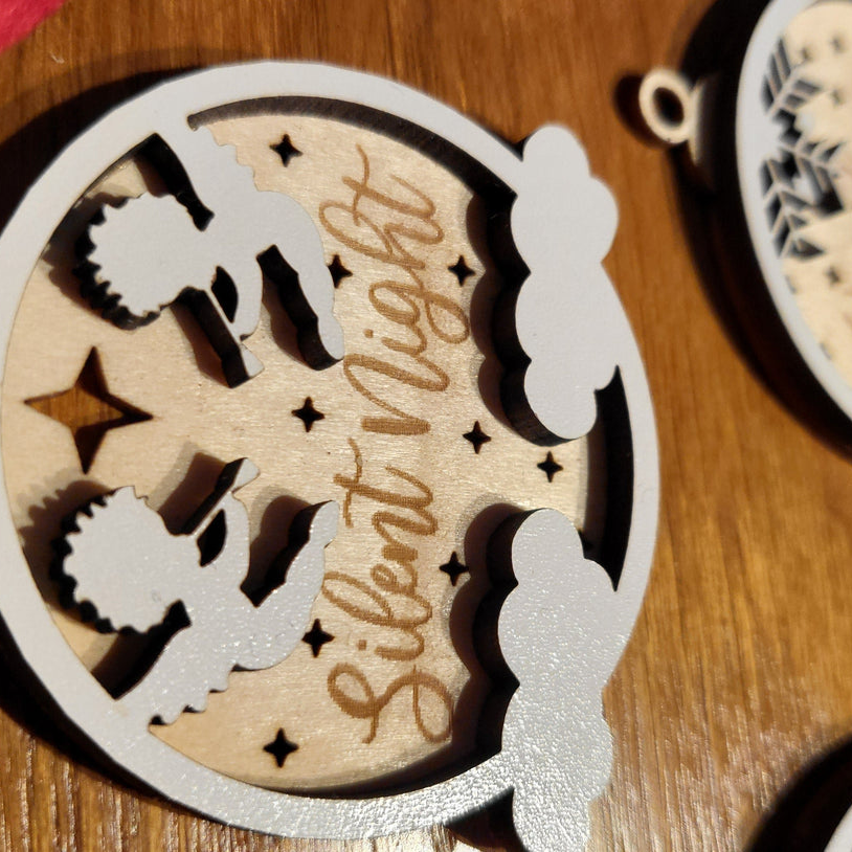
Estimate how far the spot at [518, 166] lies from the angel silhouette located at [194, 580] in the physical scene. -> roughly 78 mm
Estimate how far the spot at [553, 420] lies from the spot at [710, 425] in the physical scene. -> roughly 39 mm
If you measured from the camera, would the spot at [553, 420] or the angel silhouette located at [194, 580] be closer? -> The angel silhouette located at [194, 580].
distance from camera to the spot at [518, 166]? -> Its depth is about 262 mm.
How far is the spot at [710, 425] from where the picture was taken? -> I'd estimate 284 mm.
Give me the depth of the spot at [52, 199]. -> Around 220 mm.
